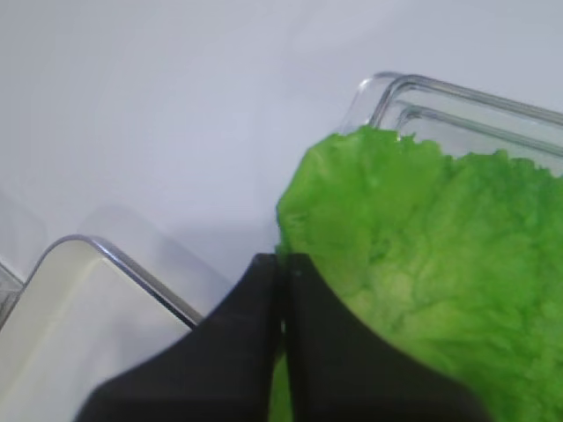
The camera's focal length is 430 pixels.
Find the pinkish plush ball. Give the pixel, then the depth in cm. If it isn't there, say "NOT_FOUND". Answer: NOT_FOUND
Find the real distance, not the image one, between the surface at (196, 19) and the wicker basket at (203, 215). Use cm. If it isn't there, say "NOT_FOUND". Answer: NOT_FOUND
